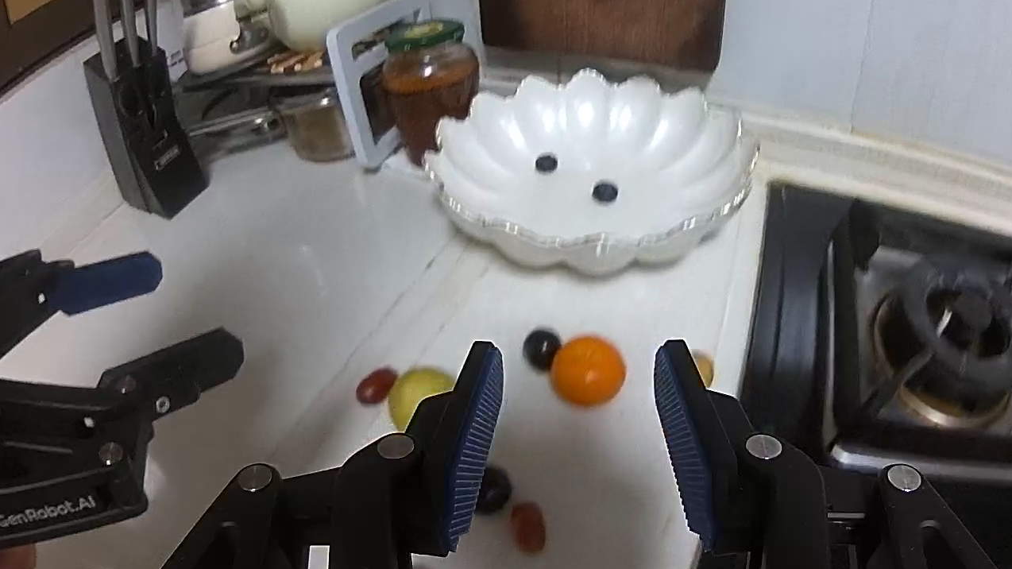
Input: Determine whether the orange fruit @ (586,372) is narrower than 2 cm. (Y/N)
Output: N.
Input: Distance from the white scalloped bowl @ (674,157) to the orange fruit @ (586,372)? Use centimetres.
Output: 27.5 cm.
